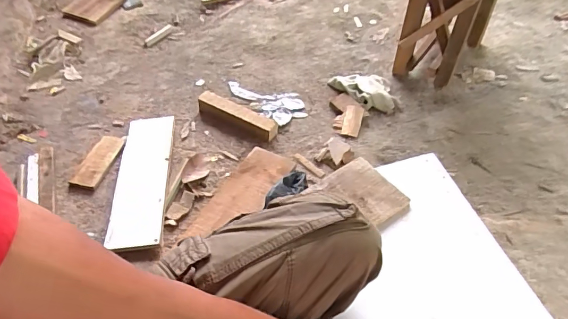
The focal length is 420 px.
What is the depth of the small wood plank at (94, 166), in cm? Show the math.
Edges: (116, 136), (79, 188)
True span ≈ 15.5 cm
Span in pixels = √((116 - 79)² + (188 - 136)²) = 64 px
Depth = focal length × true span / span in pixels = 420 × 15.5 / 64 = 101.7 cm
